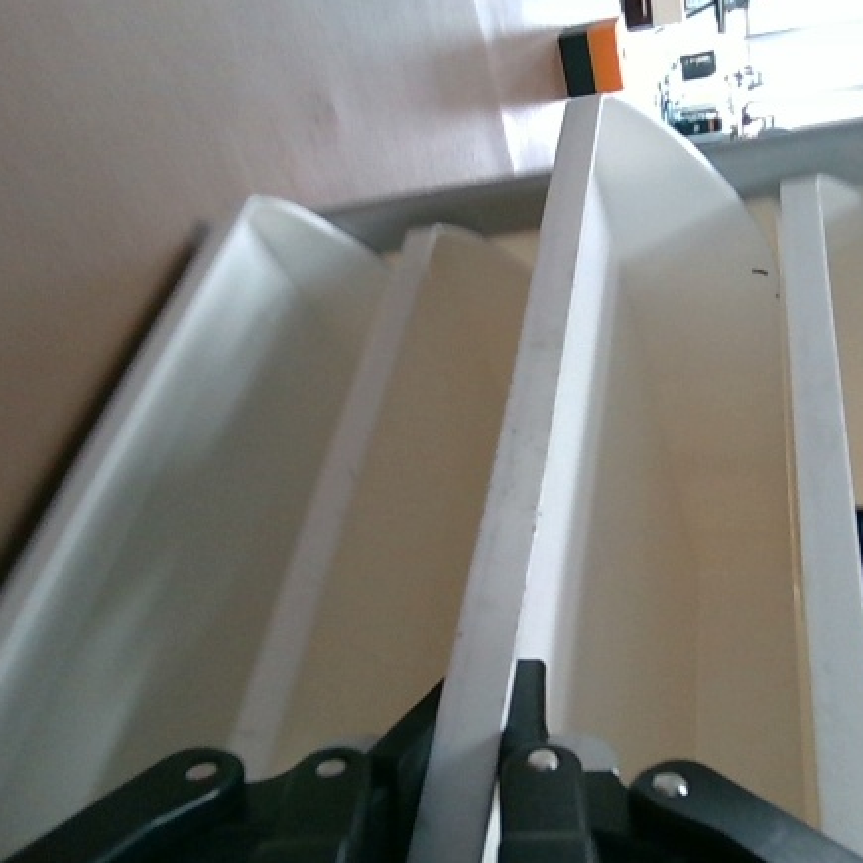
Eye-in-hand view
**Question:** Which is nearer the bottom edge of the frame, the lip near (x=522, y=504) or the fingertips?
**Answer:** the fingertips

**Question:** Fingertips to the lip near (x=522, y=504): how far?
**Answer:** about 4 centimeters

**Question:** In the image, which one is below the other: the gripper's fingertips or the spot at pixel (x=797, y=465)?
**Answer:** the gripper's fingertips

